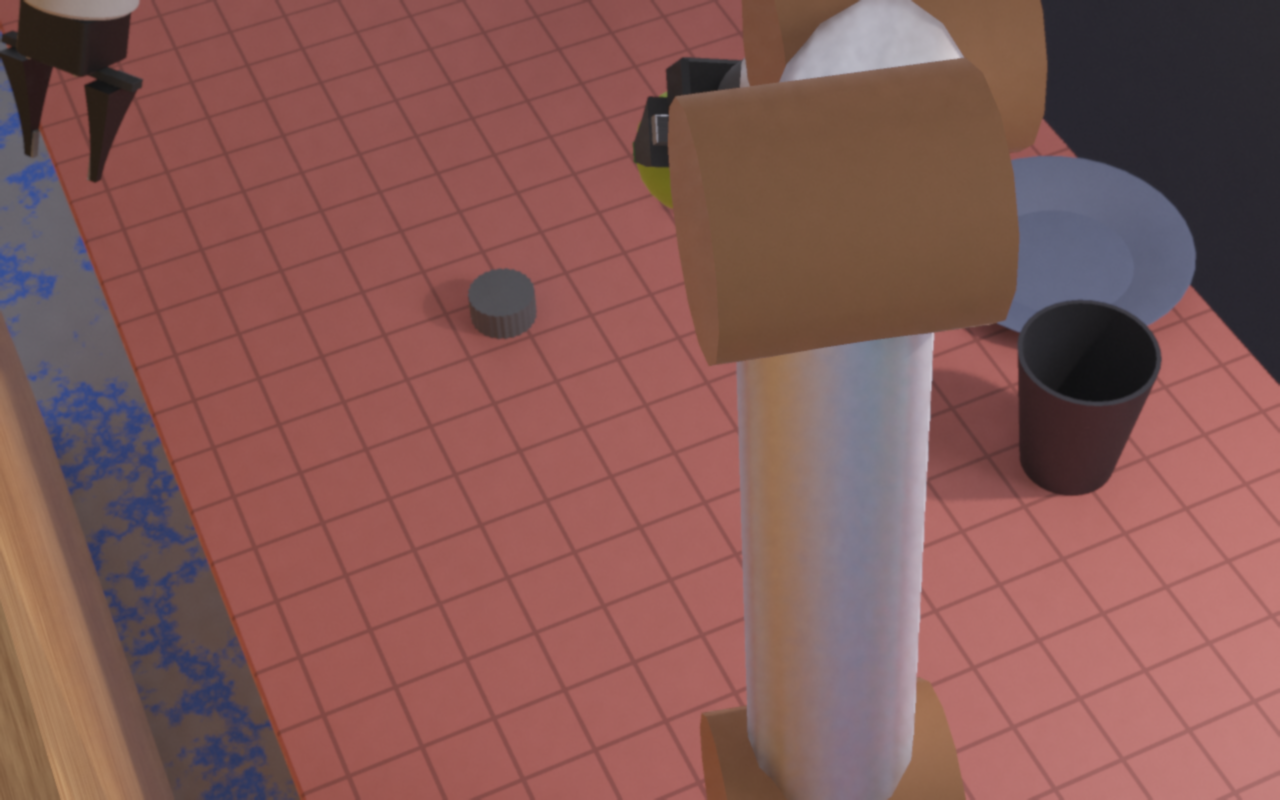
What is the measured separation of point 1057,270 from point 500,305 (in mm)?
385

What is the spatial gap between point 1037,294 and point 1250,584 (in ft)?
0.855

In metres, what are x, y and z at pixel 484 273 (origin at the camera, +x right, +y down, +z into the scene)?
(-0.107, -0.087, 1.390)

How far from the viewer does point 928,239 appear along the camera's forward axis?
0.700 meters

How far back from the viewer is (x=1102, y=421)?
120.8cm

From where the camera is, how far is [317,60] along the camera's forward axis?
1576 mm

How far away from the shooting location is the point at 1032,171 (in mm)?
1449

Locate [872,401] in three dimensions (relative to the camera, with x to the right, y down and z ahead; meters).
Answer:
(0.087, 0.001, 0.756)

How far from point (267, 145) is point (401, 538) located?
38.9 centimetres

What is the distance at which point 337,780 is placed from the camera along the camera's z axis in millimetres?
1162

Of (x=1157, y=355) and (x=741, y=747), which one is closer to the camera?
(x=741, y=747)

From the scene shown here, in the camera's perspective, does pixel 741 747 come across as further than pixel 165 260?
No

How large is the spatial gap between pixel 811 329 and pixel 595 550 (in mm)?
565

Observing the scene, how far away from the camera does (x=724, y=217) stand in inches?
27.19

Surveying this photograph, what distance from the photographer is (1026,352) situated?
1.247m

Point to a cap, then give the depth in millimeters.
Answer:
(502, 303), 1371 millimeters

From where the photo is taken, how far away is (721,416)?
52.39 inches

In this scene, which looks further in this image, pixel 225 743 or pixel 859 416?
pixel 225 743
